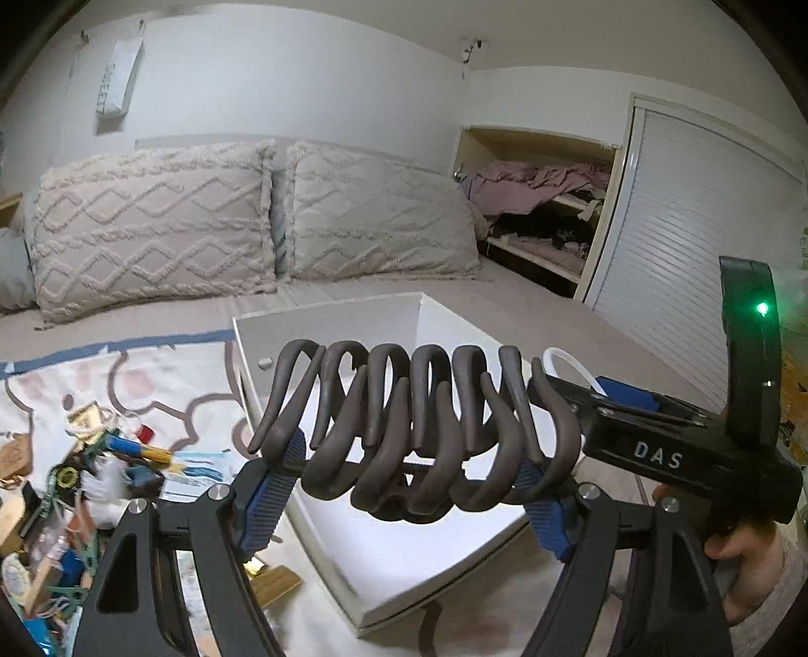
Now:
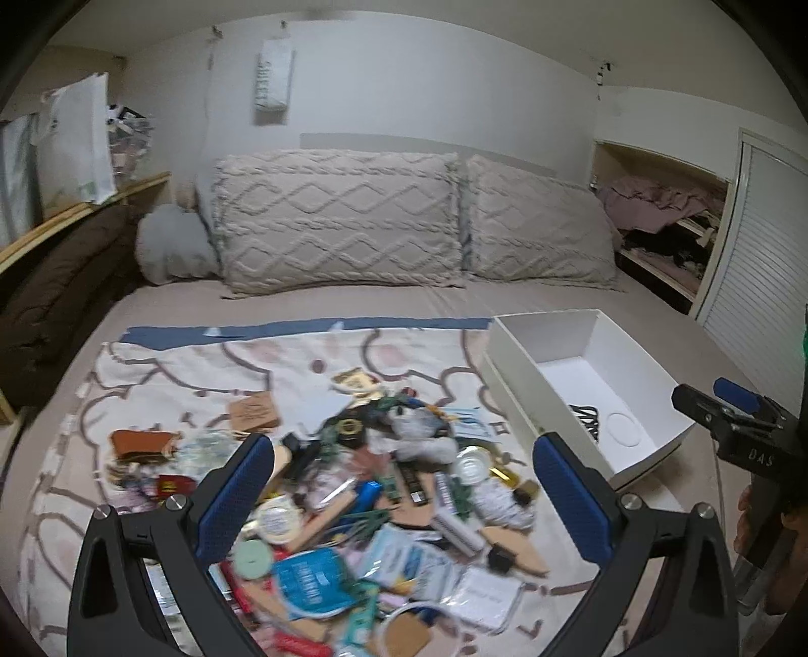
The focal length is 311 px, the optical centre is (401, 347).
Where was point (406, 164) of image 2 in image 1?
[210, 155]
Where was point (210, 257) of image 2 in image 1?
[29, 285]
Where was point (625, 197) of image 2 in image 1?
[493, 181]
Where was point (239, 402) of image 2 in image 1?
[7, 446]
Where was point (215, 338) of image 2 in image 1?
[8, 375]
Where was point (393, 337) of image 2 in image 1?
[141, 360]
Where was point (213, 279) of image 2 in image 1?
[34, 308]
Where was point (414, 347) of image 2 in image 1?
[163, 371]
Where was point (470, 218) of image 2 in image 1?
[285, 210]
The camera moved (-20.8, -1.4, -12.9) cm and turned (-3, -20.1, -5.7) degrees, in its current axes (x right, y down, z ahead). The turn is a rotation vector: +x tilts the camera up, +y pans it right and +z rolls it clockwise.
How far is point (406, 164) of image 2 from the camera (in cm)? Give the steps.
In image 1: (210, 155)
Lens distortion: too large to triangulate
Depth ~ 73.4 cm
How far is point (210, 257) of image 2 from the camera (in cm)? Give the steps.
In image 1: (29, 285)
Lens distortion: too large to triangulate
Depth ~ 71.8 cm
